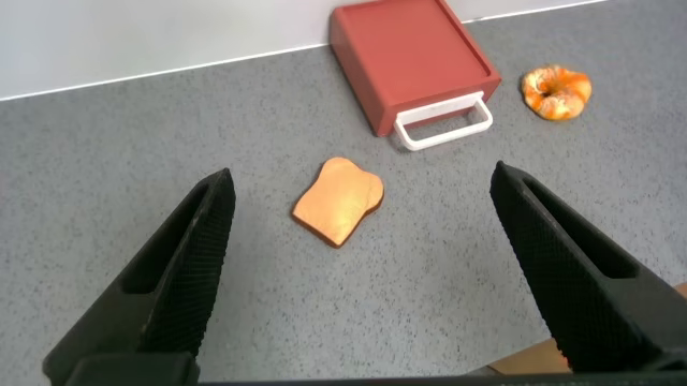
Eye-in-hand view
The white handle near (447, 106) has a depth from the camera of 21 inches.
